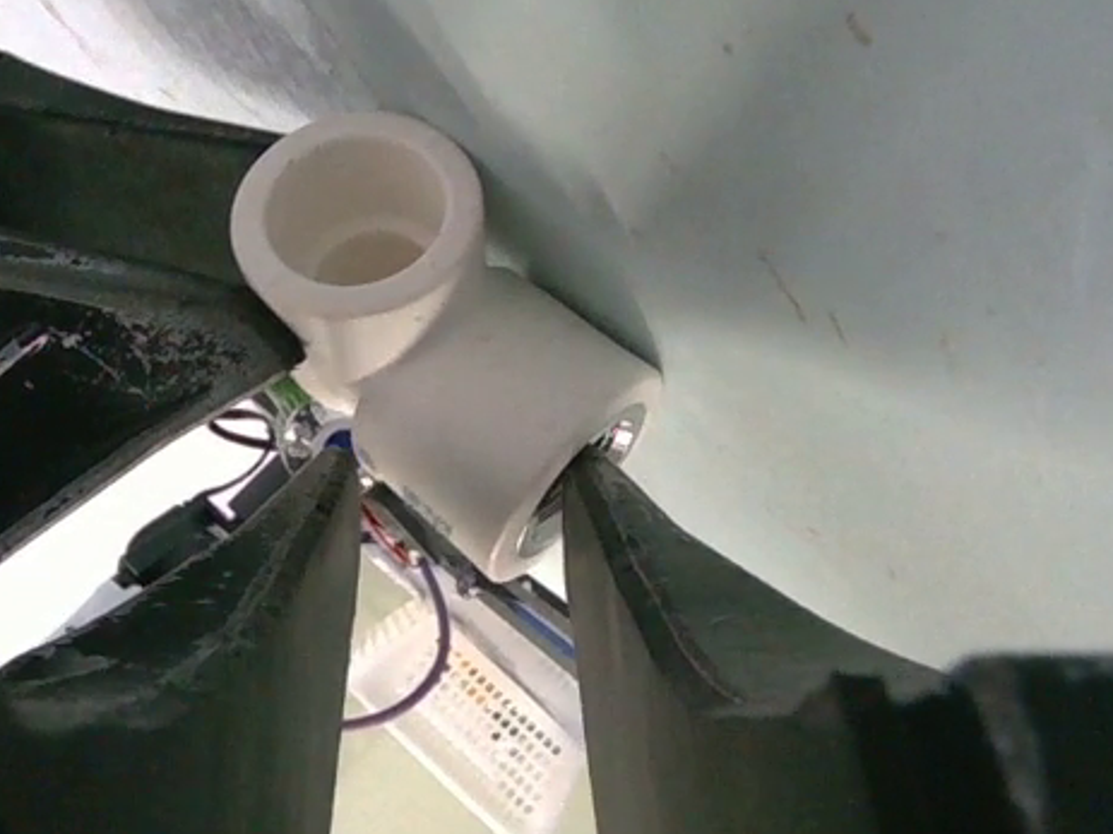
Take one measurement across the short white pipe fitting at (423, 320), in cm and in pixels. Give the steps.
Physical span ~ 5.8 cm
Opposite edges: (272, 148), (559, 475)
Span in the image = sqrt((559 - 272)**2 + (475 - 148)**2) = 435 px
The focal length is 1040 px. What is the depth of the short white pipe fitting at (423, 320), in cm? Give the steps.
Distance from the camera = focal length * physical span / span in the image = 1040 * 5.8 / 435 = 13.9 cm
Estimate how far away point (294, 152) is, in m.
0.141
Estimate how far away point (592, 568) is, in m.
0.115
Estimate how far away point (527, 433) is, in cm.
13.5
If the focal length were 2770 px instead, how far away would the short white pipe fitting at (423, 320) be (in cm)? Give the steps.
Distance from the camera = focal length * physical span / span in the image = 2770 * 5.8 / 435 = 36.9 cm
